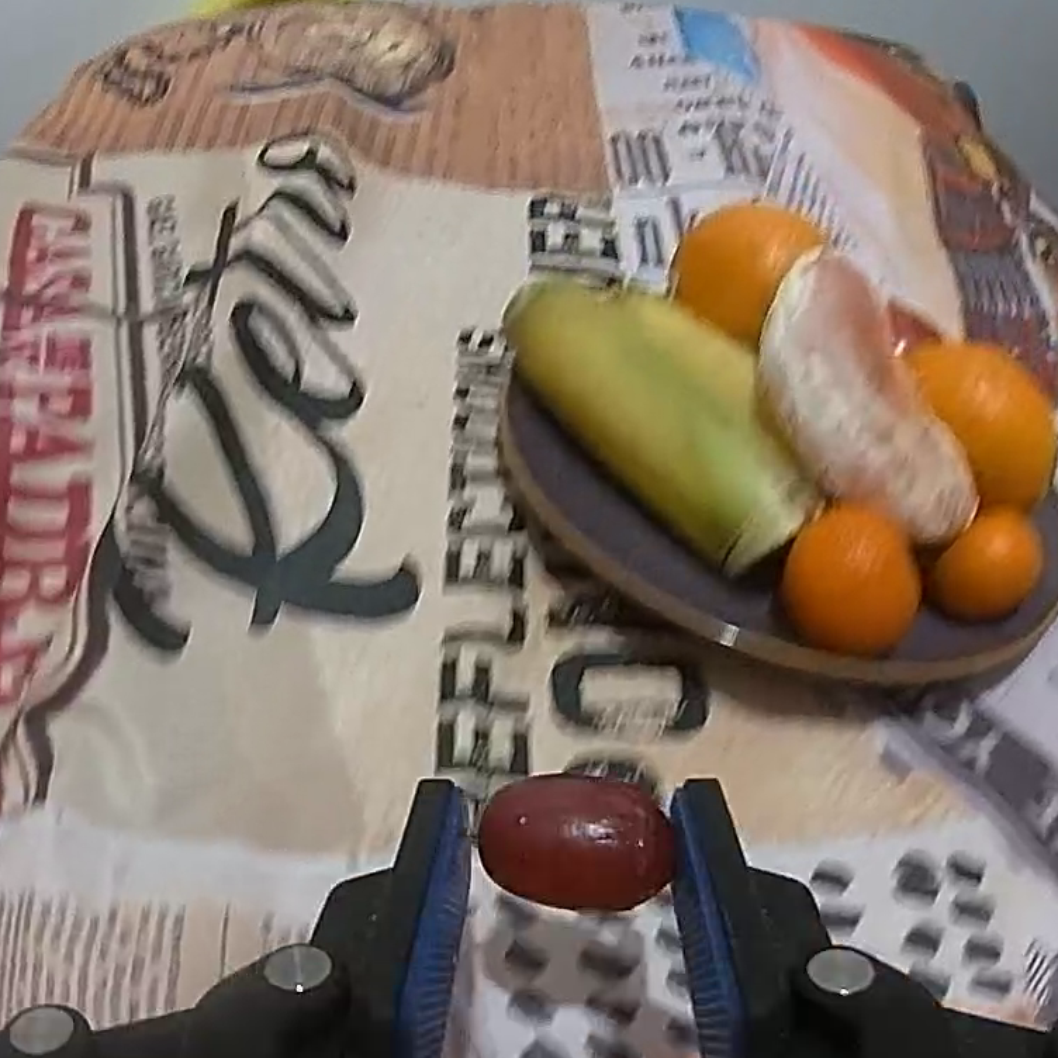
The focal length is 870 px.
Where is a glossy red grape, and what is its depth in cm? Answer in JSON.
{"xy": [576, 844], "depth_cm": 11.3}
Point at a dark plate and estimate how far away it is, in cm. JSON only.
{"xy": [576, 501], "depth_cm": 23.6}
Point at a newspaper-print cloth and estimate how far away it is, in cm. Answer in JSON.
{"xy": [68, 622], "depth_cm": 19.9}
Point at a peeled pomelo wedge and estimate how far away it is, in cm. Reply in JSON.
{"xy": [850, 412], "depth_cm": 21.5}
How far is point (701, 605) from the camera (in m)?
0.21
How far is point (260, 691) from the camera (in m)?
0.21
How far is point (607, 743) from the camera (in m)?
0.21
